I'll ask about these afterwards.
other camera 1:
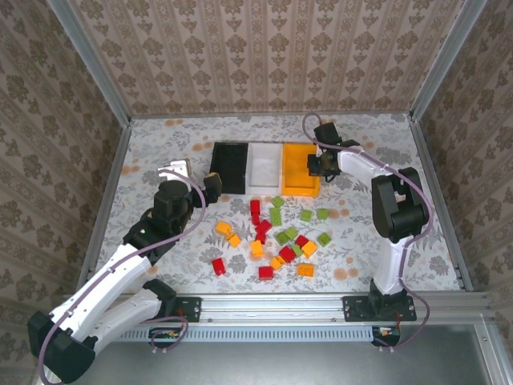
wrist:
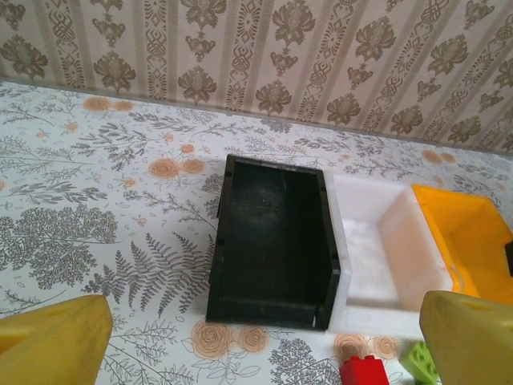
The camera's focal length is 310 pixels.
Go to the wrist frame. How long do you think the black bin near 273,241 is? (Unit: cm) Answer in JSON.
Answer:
{"value_cm": 18.4}
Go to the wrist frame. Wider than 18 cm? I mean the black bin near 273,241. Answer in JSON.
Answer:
{"value": false}
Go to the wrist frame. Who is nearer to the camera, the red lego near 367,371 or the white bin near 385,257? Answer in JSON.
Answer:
{"value": "red lego"}
